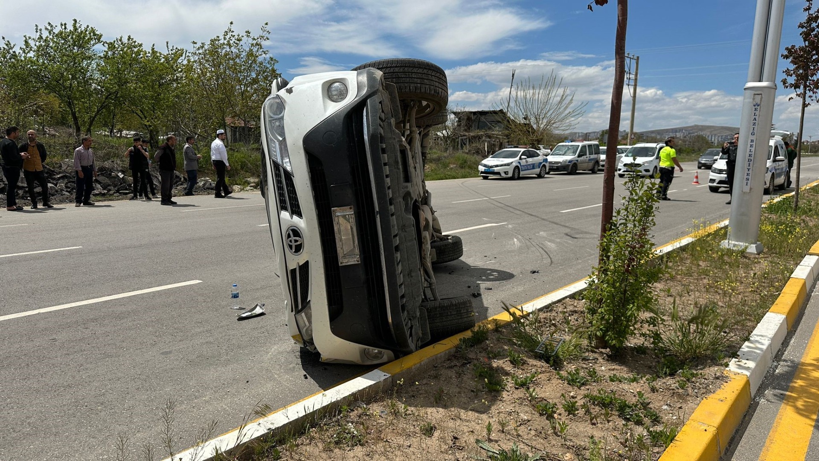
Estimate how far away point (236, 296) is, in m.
5.266
